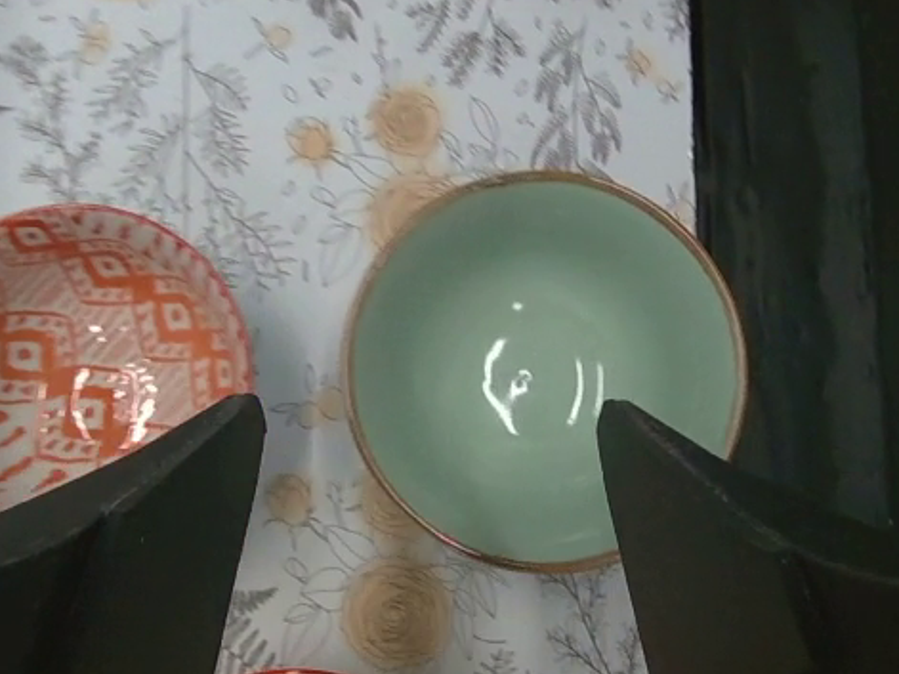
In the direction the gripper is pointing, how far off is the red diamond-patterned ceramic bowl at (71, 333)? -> That'd be 9.1 cm.
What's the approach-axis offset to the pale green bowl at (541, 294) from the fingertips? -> I'd say 9.1 cm.
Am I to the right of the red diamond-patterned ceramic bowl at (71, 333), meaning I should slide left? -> yes
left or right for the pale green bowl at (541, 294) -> Right, I think.
